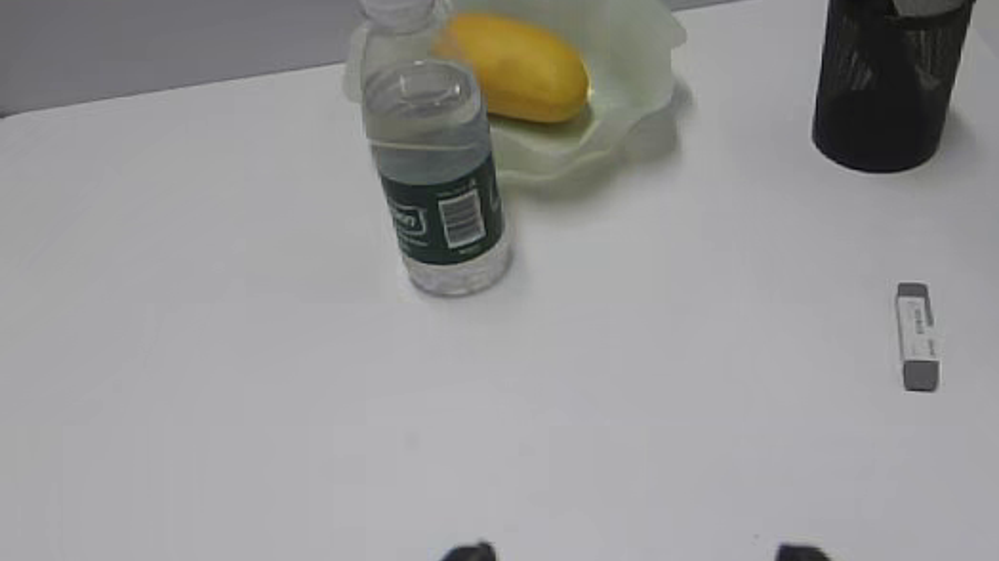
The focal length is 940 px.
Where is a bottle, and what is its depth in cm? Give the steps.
Position in the image: (422, 100)
Edges: (367, 133), (486, 111)
Apparent span = √((486 - 367)² + (133 - 111)²) = 121 px
True span ≈ 5.5 cm
Distance = focal length × true span / apparent span = 940 × 5.5 / 121 = 42.7 cm
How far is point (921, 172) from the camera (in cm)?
56.7
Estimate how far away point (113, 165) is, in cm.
60.6
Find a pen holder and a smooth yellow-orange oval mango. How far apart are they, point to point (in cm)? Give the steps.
Pen holder: pixel (887, 62), depth ≈ 51.8 cm
Smooth yellow-orange oval mango: pixel (530, 75), depth ≈ 57.9 cm
Offset across the image ≈ 20.1 cm
Depth offset = 57.9 - 51.8 = 6.1 cm
Straight-line distance = √(offset across the image² + depth offset²) = √(20.1² + 6.1²) = 21.0 cm
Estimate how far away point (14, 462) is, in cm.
44.5
